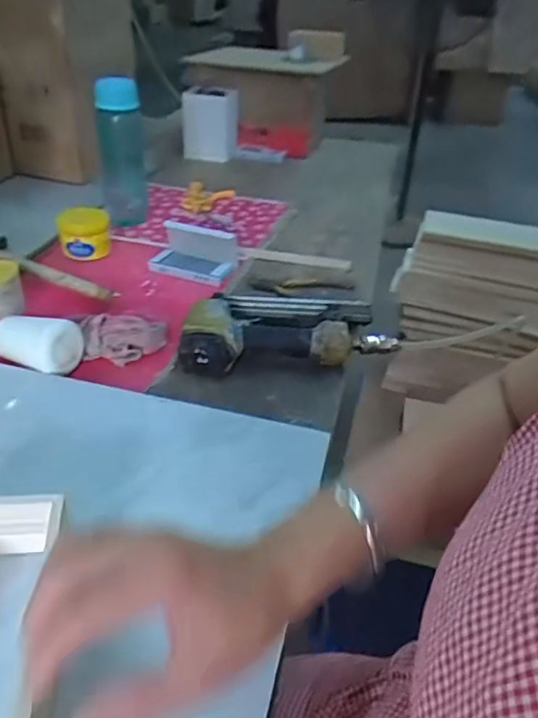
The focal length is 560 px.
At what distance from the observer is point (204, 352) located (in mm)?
618

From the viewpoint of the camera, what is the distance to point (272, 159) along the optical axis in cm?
152.7

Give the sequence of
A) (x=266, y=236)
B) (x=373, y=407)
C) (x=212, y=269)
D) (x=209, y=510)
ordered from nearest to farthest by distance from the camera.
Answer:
(x=209, y=510) → (x=212, y=269) → (x=266, y=236) → (x=373, y=407)

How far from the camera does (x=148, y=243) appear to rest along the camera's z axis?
3.142 ft

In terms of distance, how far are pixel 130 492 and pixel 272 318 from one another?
0.962 feet

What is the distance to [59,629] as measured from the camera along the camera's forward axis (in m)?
0.252

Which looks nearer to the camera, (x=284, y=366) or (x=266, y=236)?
(x=284, y=366)

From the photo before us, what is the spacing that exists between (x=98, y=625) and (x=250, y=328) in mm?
436

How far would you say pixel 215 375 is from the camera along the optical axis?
635 mm

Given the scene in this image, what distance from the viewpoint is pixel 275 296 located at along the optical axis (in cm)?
77.3

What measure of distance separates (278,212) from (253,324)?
481 millimetres

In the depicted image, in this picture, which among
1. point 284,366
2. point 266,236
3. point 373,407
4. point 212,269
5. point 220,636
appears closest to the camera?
point 220,636

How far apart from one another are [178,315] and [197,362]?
0.475 ft

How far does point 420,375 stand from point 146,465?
2.225ft

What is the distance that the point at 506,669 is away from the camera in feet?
0.537

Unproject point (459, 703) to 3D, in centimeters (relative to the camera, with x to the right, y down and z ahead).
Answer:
(6.1, 11.0, 17.8)

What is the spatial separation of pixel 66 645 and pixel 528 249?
90.4 centimetres

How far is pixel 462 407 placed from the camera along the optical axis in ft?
1.239

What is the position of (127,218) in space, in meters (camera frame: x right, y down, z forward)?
(-0.266, -0.265, 1.055)

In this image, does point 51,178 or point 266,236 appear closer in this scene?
point 266,236

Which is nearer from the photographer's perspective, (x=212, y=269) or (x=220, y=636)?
(x=220, y=636)

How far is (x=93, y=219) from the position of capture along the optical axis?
93.2cm

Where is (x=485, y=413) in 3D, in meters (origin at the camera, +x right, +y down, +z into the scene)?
(0.143, 0.036, 0.368)
